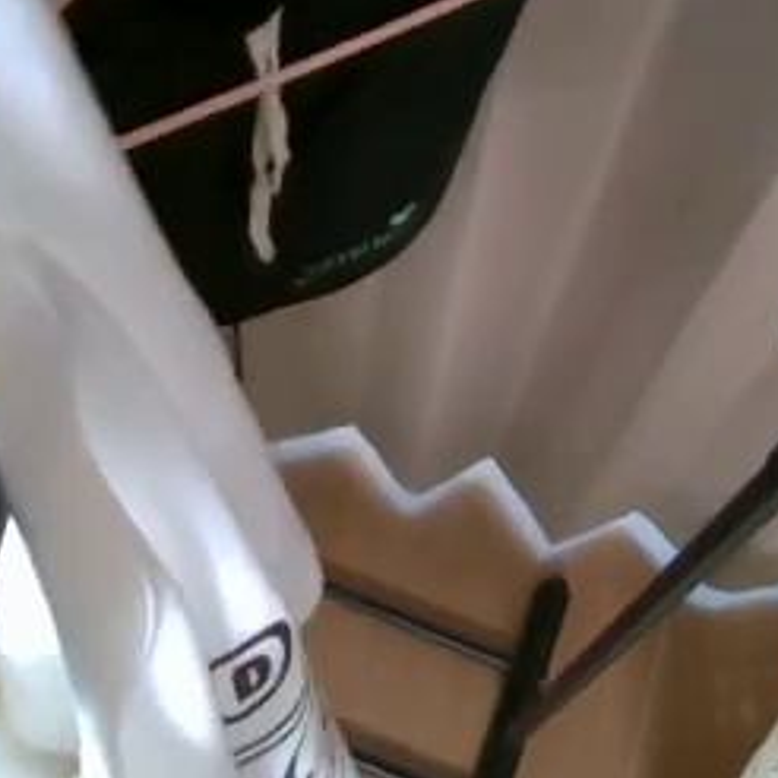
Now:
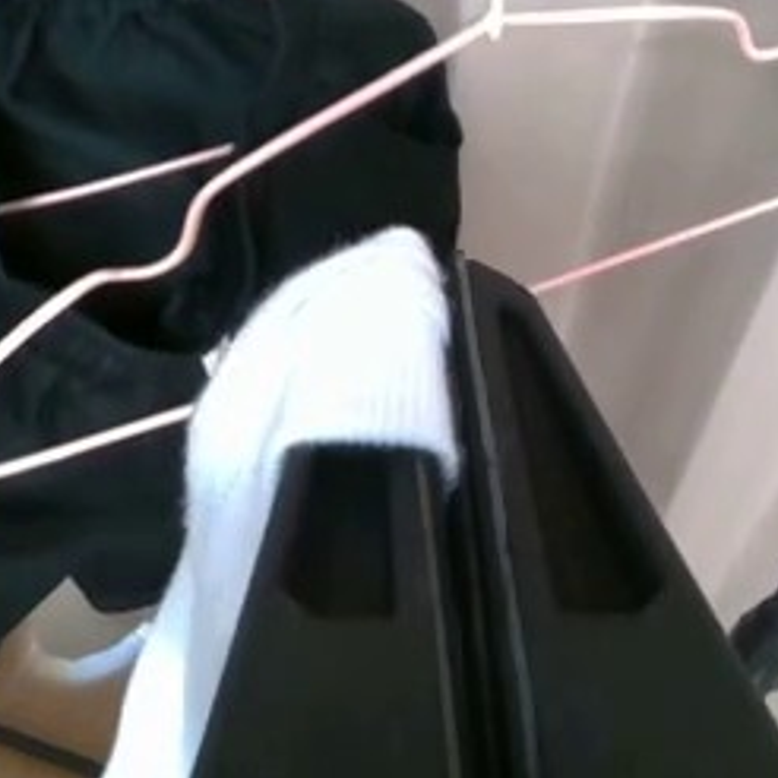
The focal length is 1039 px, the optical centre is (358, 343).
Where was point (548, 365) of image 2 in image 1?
on the gripper
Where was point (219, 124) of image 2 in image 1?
out of view
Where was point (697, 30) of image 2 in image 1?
out of view
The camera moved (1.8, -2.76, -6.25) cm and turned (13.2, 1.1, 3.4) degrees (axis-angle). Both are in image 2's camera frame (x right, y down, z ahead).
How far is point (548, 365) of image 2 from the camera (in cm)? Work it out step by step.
Same point in image 1: it moves with the camera, so can't triangulate
Depth by eye ≈ 11.7 cm
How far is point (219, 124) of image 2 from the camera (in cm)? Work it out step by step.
Same point in image 1: out of view, so can't triangulate
Depth by eye ≈ 51.8 cm
